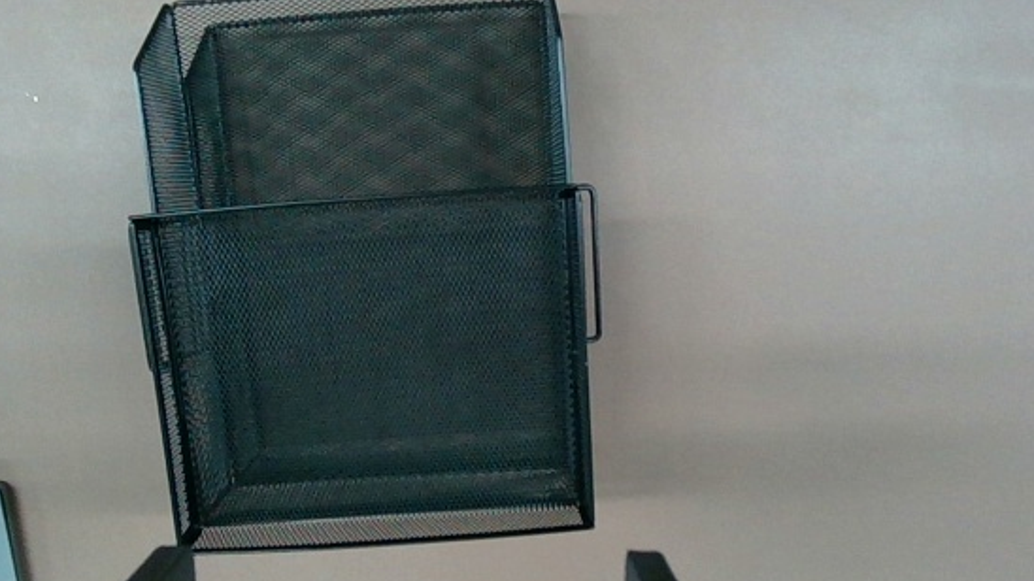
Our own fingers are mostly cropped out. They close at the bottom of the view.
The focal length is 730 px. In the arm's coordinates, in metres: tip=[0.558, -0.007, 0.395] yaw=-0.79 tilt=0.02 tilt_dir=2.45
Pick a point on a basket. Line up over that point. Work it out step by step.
Basket: at (370, 361)
Spot straight below the gripper: (457, 320)
Gap right in the image ≈ -0.066 m
Gap up in the image ≈ -0.031 m
Image right, in the arm's axes = (cos(yaw), sin(yaw)) = (cos(-0.79), sin(-0.79)) = (0.704, -0.710)
Image up, in the arm's axes = (-sin(yaw), cos(yaw)) = (0.710, 0.704)
Move = gap right · image right + gap up · image up = -0.066 · (0.704, -0.710) + (-0.031) · (0.710, 0.704) = (-0.068, 0.025) m
Goal = tip + move = (0.558, -0.007) + (-0.068, 0.025) = (0.490, 0.018) m
Distance to move = √((-0.068)² + 0.025²) = 0.072 m
Lined up to begin with (within 0.02 m)? 0.072 ≥ 0.02, so no
